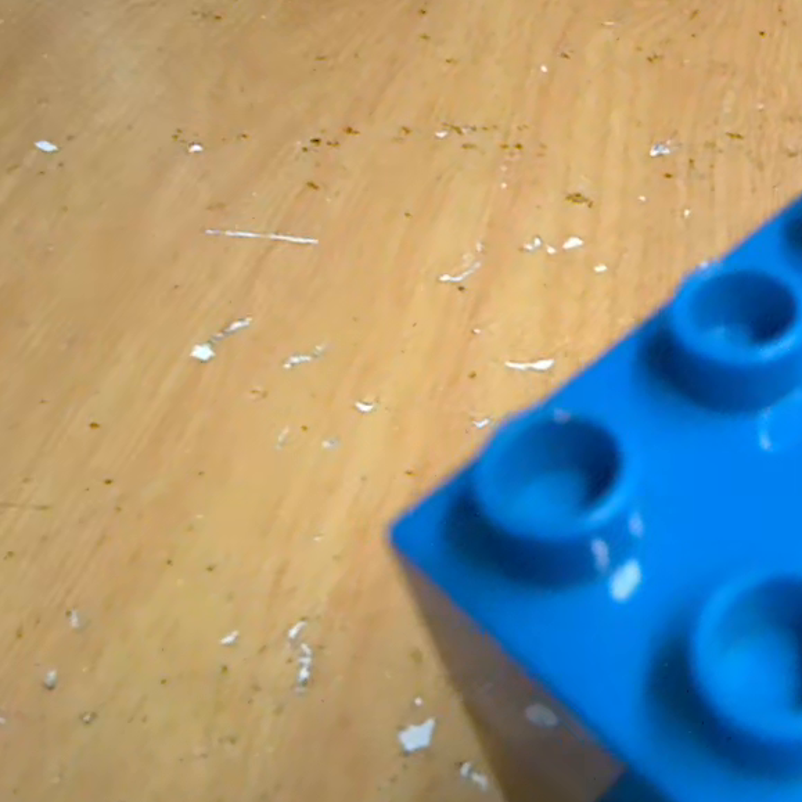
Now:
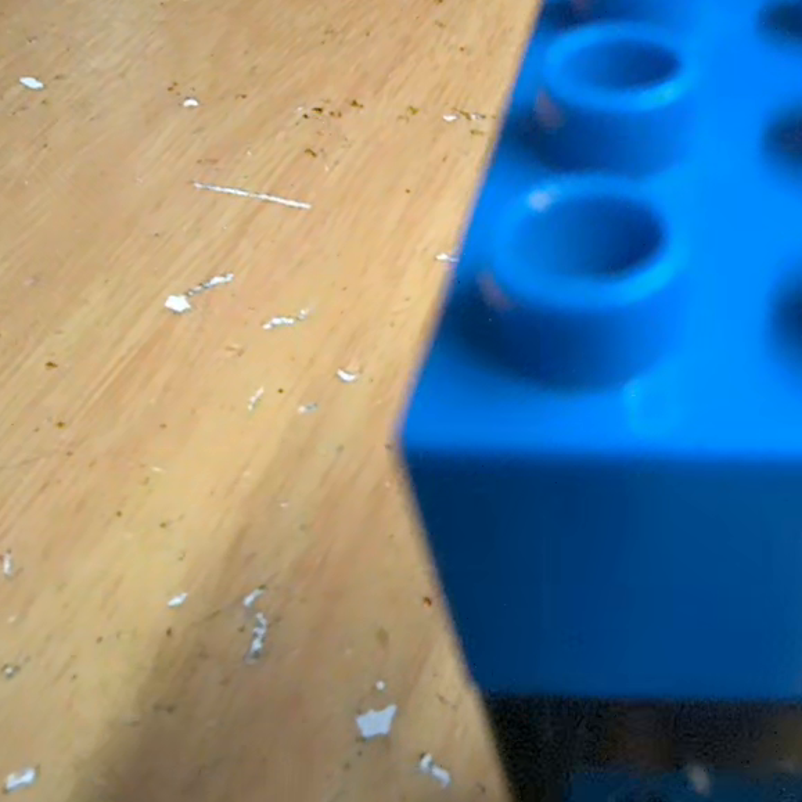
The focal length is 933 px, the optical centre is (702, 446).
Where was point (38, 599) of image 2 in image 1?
[105, 649]
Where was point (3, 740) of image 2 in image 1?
[88, 781]
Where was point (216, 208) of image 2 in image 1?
[229, 253]
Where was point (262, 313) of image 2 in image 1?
[281, 354]
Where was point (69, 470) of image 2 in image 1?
[121, 524]
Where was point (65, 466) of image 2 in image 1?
[116, 521]
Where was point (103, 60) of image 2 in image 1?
[109, 114]
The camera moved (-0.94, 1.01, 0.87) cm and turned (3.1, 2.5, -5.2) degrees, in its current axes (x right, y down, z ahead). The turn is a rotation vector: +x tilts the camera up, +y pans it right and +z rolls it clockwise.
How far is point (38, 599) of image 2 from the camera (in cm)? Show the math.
Same point in image 1: (105, 649)
Lens distortion: small, but non-square pixels can throw off triangulation
Depth by eye ~ 16.1 cm
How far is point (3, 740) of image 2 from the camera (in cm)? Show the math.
Same point in image 1: (88, 781)
Lens distortion: small, but non-square pixels can throw off triangulation
Depth by eye ~ 14.5 cm
